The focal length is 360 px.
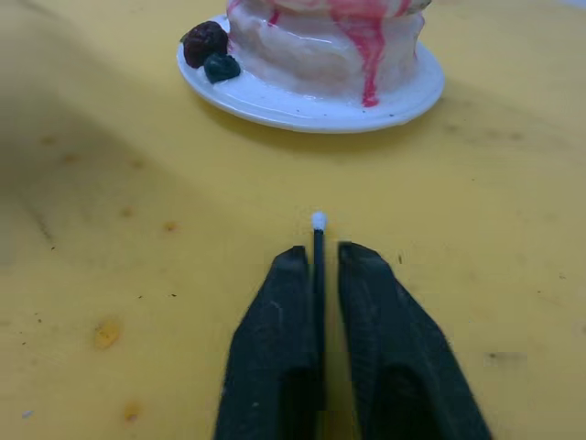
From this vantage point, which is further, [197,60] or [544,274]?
[197,60]

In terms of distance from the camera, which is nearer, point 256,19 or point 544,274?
point 544,274

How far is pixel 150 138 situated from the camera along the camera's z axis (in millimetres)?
136

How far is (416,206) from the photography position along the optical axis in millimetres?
120

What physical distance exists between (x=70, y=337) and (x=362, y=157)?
0.109 meters

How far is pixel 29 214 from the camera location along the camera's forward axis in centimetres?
10.8

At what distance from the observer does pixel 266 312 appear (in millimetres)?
72

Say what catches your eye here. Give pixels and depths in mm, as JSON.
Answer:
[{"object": "dark match", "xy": [319, 241], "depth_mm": 105}]

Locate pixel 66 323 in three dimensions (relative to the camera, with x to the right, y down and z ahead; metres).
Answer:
(-0.056, 0.026, 0.087)

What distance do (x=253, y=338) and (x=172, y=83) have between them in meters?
0.135

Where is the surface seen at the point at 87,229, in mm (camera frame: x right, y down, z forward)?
(-62, 4, 106)

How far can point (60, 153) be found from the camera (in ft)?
0.416

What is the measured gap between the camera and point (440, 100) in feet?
0.552

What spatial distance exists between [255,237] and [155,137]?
6.3 centimetres

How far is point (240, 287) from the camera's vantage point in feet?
0.313

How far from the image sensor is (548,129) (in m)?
0.156

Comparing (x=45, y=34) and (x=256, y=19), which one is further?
(x=45, y=34)

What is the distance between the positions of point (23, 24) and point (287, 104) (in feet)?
0.555
